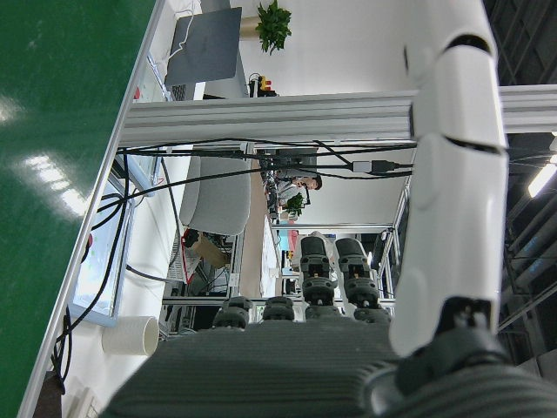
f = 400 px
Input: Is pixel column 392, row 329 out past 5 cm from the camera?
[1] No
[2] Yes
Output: 2
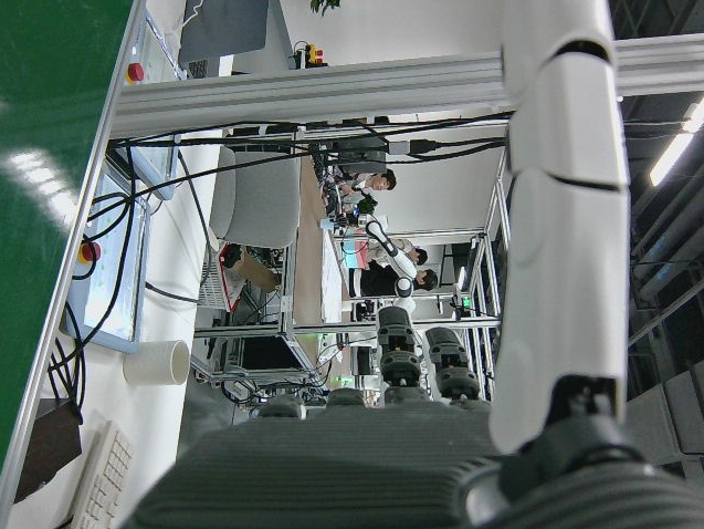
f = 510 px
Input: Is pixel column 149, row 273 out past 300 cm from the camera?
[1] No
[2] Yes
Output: 1
